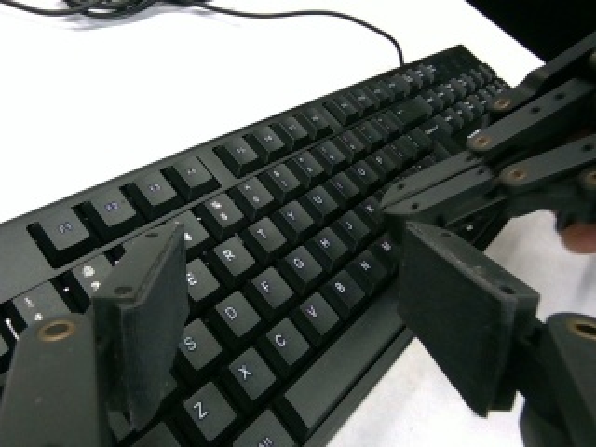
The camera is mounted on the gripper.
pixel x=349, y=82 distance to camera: 12.0in.
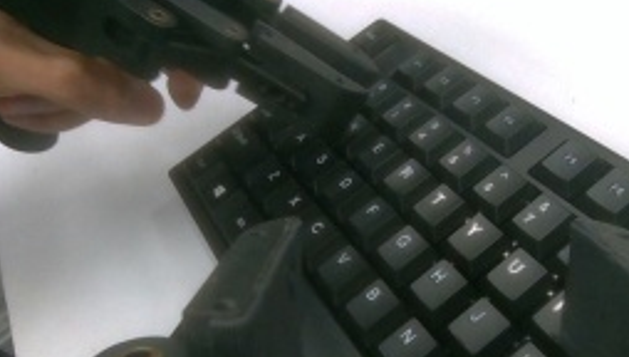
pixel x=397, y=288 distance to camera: 6.7in.
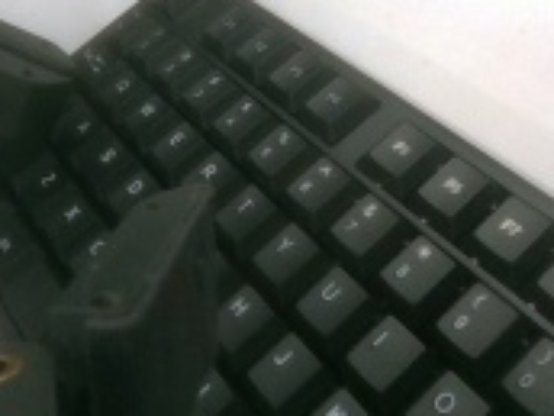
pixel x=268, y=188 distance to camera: 7.7in.
